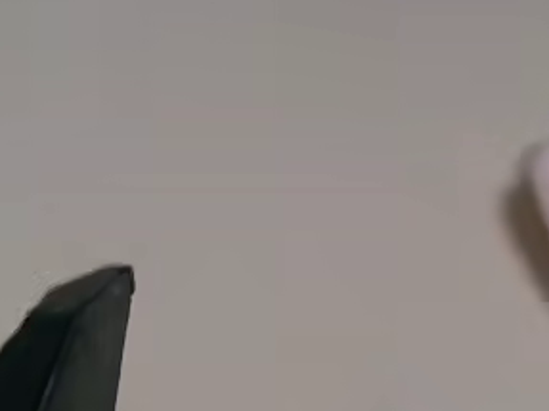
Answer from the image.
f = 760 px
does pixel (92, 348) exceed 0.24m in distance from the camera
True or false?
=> False
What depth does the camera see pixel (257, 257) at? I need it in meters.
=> That's 0.243m.
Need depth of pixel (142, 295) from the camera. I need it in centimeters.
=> The depth is 22.6cm.
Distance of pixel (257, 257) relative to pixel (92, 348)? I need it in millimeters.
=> Somewhere around 143mm.
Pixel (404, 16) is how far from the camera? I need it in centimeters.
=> About 40.0cm from the camera.
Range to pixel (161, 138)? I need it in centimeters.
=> Approximately 29.0cm.
